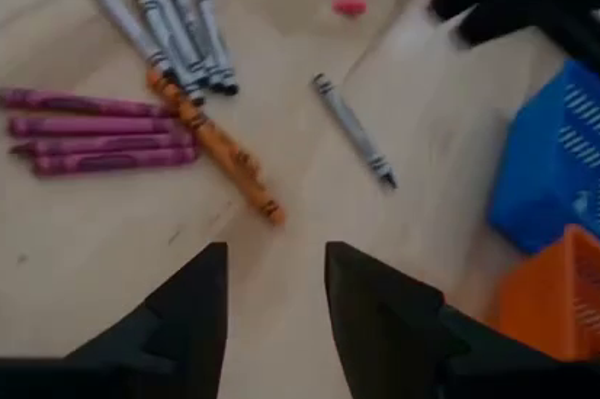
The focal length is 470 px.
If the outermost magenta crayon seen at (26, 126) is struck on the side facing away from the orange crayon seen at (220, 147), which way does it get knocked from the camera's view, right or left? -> Right
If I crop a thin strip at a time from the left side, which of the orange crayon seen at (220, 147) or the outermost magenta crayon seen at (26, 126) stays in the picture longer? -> The orange crayon
